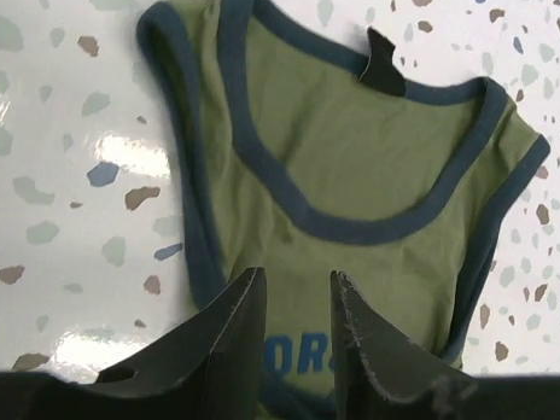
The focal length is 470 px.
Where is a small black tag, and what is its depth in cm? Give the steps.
Position in the image: (383, 64)
Endpoints: (381, 92), (390, 41)
Apparent size = √((390 - 381)² + (92 - 41)²) = 52 px
Physical size ≈ 3.6 cm
Distance = focal length × physical size / apparent size = 470 × 3.6 / 52 = 32.5 cm
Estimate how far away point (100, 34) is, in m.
0.24
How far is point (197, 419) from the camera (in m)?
0.07
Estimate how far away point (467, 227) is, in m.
0.37
